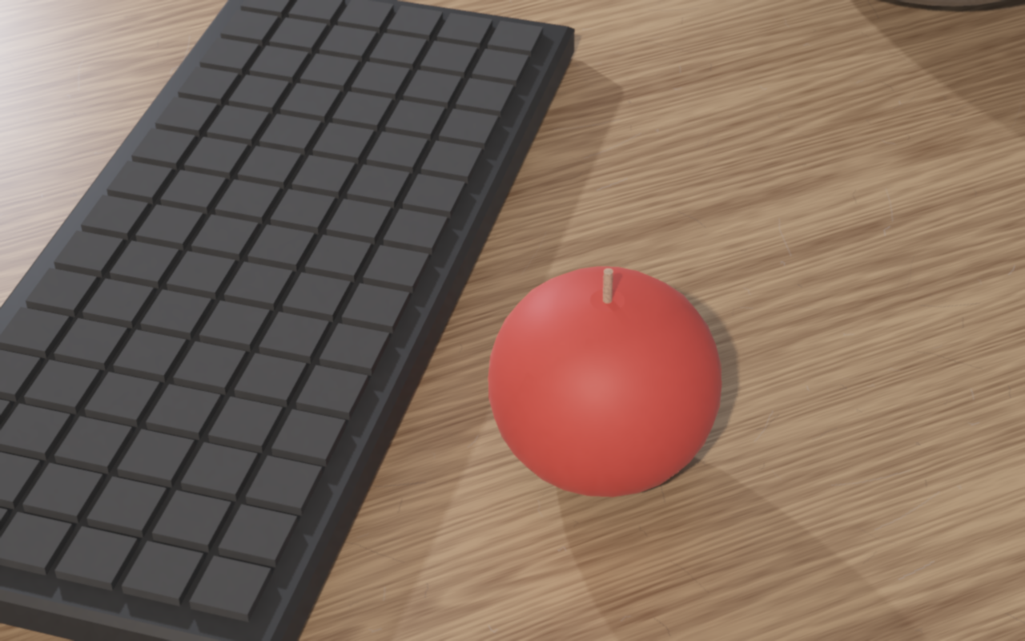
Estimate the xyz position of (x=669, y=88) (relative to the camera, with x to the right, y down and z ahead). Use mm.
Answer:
(57, -84, 683)

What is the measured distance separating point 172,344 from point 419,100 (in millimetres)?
142

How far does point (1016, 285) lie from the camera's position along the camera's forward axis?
60.1 centimetres

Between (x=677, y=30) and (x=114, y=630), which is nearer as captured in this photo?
(x=114, y=630)

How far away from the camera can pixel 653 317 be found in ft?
1.652

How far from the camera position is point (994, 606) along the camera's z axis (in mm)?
504

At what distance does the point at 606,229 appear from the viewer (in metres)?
0.623

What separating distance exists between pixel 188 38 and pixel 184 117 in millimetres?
77

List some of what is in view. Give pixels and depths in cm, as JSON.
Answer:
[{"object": "keyboard", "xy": [251, 312], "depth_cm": 56.8}]

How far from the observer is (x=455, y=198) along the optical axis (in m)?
0.609

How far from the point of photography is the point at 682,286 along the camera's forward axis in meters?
0.602

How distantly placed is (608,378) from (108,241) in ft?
0.610

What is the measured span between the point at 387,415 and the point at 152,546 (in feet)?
0.262

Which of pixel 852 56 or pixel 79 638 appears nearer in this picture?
pixel 79 638

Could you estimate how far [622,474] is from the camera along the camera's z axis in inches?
19.88

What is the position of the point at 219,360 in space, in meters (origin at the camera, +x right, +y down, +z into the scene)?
(-0.086, 0.012, 0.552)

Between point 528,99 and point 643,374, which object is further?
point 528,99

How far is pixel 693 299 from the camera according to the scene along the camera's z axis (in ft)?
1.959
